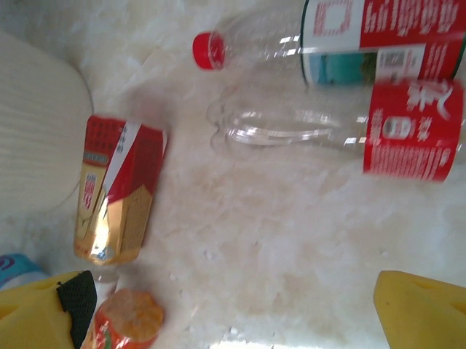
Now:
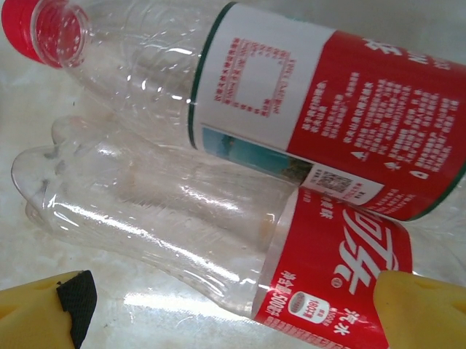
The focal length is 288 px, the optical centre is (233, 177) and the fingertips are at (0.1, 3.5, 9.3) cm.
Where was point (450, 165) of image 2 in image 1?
[461, 15]
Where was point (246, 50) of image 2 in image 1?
[325, 6]
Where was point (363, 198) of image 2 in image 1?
[417, 62]
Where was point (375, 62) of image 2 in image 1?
out of view
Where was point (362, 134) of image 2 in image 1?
[401, 20]
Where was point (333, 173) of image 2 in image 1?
[391, 52]
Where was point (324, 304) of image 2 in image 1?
[406, 120]
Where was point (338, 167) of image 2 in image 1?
[393, 43]
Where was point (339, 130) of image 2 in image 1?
[386, 23]
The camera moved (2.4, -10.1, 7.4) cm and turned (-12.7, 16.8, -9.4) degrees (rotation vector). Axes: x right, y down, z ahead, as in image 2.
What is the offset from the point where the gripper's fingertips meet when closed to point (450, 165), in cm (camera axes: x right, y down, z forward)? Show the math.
Same point in image 1: (461, 15)
Lens distortion: small
Corrected for the turn = (461, 15) rotated by (12.7, -16.8, 9.4) degrees = (392, -7)
Disparity in y = -7 - 165 = -172 px
Pixels from centre = -7 - 177 = -184 px
Depth = (focal length · move down - pixels from centre · move ahead) / disparity = (288 · (-10.1) - (-184) · 7.4) / (-172) = (-2908.8 - (-1361.6)) / (-172) = -1547.2 / (-172) = 9.0 cm
Right of the camera = (x - centre x) · depth / focal length = (450 - 233) · 9.0 / 288 = 6.8 cm
Down from the camera = (y - centre y) · depth / focal length = (165 - 177) · 9.0 / 288 = -0.4 cm
From the fingertips = (right, down, depth) - fingertips = (6.8, -0.4, 9.0) - (0.1, 3.5, 9.3) = (6.7, -3.9, -0.3) cm
Would the fingertips close on that exact spot? no
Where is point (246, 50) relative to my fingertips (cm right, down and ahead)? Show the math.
Same point in image 1: (325, 6)
Lens distortion: small
Corrected for the turn = (325, 6) rotated by (12.7, -16.8, 9.4) degrees = (280, -65)
Disparity in y = -65 - 50 = -115 px
Pixels from centre = -65 - 177 = -242 px
Depth = (focal length · move down - pixels from centre · move ahead) / disparity = (288 · (-10.1) - (-242) · 7.4) / (-115) = (-2908.8 - (-1790.8)) / (-115) = -1118 / (-115) = 9.7 cm
Right of the camera = (x - centre x) · depth / focal length = (246 - 233) · 9.7 / 288 = 0.4 cm
Down from the camera = (y - centre y) · depth / focal length = (50 - 177) · 9.7 / 288 = -4.3 cm
From the fingertips = (right, down, depth) - fingertips = (0.4, -4.3, 9.7) - (0.1, 3.5, 9.3) = (0.3, -7.8, 0.4) cm
Would the fingertips close on that exact spot? no
